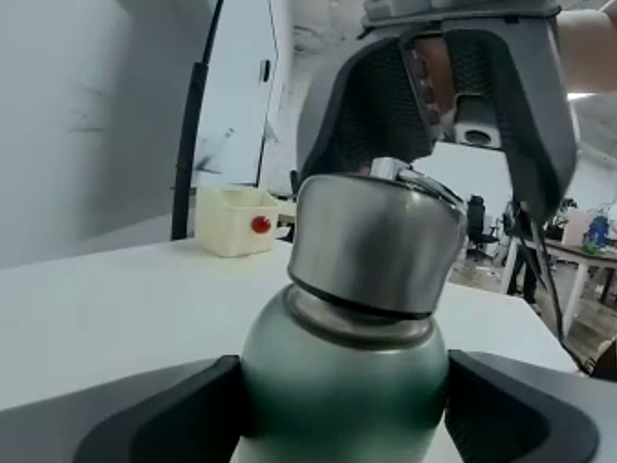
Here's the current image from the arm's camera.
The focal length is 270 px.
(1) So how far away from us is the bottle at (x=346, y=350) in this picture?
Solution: 3 inches
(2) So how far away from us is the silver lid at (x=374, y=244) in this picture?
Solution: 3 inches
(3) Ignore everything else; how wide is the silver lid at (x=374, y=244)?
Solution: 2 inches
